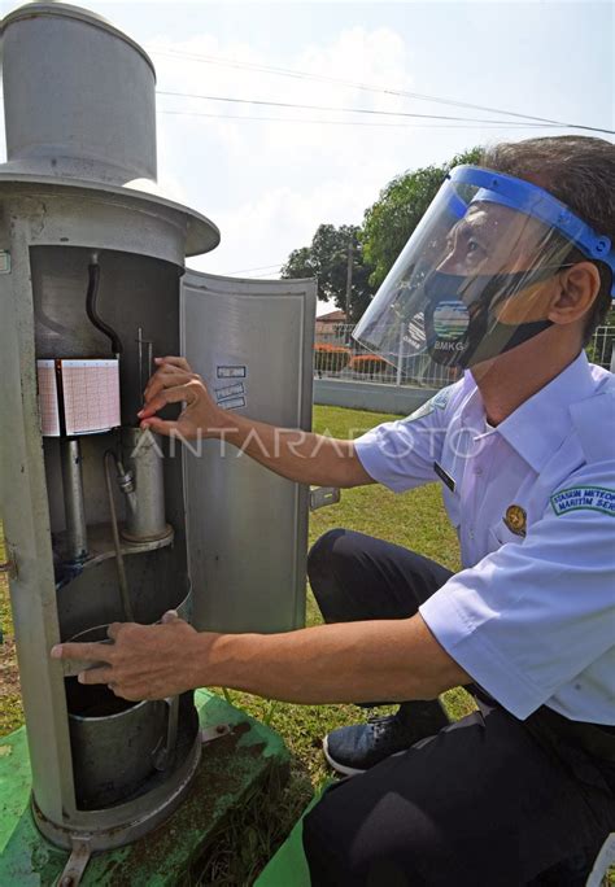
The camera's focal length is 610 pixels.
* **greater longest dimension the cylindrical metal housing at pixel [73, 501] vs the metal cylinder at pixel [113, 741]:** the metal cylinder
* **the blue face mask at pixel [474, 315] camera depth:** 27.2 in
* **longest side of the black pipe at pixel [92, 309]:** 4.3 in
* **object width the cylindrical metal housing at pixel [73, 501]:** 0.9 in
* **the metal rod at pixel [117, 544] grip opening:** 0.3 in
